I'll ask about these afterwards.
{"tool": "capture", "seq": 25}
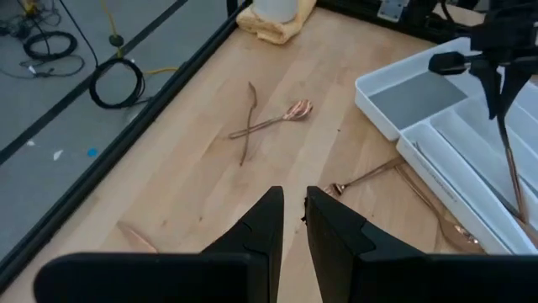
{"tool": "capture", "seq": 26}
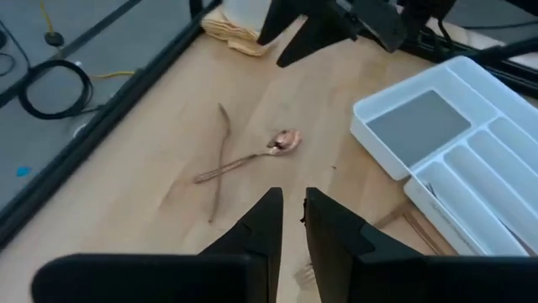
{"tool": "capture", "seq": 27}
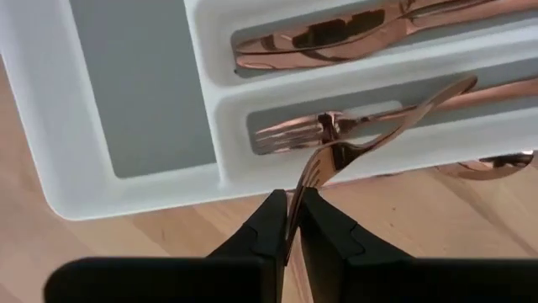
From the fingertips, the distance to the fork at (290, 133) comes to 0.09 meters.
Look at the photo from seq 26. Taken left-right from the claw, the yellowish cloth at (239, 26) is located 0.07 meters to the left.
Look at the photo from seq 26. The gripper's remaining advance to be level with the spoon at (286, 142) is 0.27 meters.
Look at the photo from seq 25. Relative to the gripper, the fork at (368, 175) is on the right.
